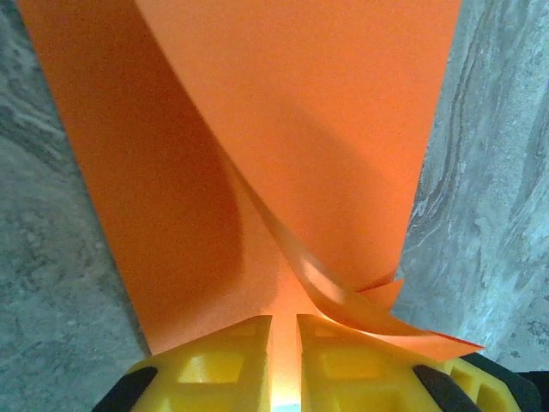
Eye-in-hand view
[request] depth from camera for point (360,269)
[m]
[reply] 0.124m.
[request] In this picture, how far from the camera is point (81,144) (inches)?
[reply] 2.0in.
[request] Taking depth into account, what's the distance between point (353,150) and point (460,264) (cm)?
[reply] 15.2cm.
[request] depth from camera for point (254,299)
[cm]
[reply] 9.2cm.
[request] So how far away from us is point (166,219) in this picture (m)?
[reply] 0.066m.
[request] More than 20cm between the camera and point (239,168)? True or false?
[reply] False.
